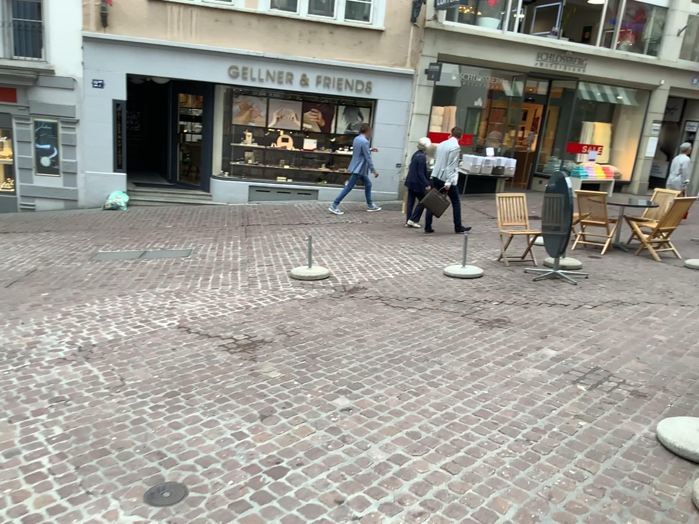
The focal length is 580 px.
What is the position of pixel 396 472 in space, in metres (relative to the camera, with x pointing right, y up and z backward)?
(0.24, -0.98, -2.70)

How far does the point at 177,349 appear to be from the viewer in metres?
4.34

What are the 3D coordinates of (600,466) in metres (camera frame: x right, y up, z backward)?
(1.23, -0.98, -2.78)

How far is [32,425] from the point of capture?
10.2 ft

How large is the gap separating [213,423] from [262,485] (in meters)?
0.70

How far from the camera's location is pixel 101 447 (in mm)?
2893

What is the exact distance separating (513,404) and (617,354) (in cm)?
135

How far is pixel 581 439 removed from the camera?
9.95ft

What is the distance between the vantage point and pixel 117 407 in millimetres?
3361

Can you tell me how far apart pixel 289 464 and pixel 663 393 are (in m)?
2.45

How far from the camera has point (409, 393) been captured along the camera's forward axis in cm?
357

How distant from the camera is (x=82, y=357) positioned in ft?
13.6

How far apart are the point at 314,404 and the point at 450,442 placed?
0.84 meters

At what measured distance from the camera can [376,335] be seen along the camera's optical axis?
4.65m

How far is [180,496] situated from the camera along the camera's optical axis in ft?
8.19

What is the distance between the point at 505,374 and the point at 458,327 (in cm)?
101

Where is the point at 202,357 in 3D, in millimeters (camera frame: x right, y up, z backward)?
(-1020, -685, -4168)
